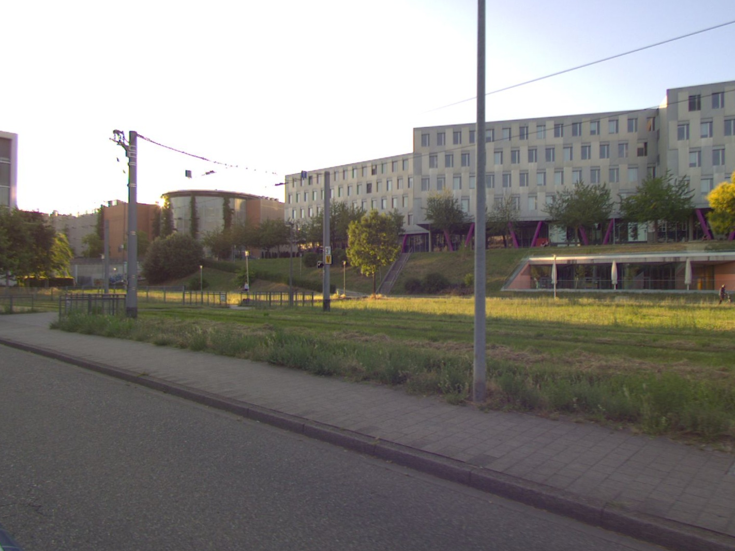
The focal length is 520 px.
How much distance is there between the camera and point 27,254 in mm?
61155

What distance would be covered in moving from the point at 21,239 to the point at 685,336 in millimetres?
65790

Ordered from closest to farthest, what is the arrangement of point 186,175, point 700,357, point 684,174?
1. point 700,357
2. point 186,175
3. point 684,174

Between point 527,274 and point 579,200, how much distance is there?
13.2 metres

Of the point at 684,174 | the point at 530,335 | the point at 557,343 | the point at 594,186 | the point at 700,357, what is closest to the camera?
the point at 700,357

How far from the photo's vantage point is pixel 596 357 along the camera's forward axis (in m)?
7.93

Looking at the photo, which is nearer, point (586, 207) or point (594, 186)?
point (586, 207)

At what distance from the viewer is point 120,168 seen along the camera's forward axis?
57.6 ft

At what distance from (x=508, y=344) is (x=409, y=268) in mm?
66011

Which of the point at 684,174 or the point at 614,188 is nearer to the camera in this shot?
the point at 684,174

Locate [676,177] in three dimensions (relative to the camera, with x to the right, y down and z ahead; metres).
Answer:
(41.87, -12.96, 67.59)

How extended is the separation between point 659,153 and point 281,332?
7741 centimetres

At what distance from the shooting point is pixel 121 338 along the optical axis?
13.2m

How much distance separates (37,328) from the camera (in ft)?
56.4

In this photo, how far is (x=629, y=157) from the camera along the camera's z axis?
76750 mm

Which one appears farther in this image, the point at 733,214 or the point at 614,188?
the point at 614,188

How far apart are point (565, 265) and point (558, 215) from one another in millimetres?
8894

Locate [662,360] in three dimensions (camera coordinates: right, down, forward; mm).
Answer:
(4469, 1251, 7582)

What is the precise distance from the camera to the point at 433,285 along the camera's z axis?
6307 centimetres

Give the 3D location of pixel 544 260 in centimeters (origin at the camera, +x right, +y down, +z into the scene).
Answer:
(2262, -182, 6442)

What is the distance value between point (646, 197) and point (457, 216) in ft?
86.5

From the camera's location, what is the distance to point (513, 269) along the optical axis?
64381 mm

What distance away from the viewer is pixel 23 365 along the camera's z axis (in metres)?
9.67
